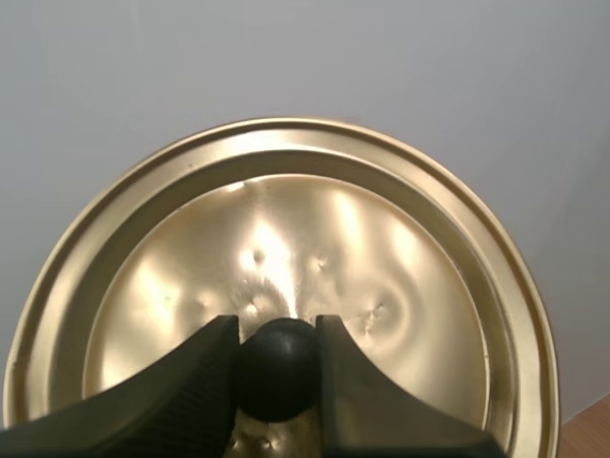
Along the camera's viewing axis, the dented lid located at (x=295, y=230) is 144 mm out.
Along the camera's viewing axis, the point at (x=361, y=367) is 84 mm out.
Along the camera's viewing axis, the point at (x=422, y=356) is 134 mm out.
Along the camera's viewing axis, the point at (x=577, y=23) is 388 mm out.
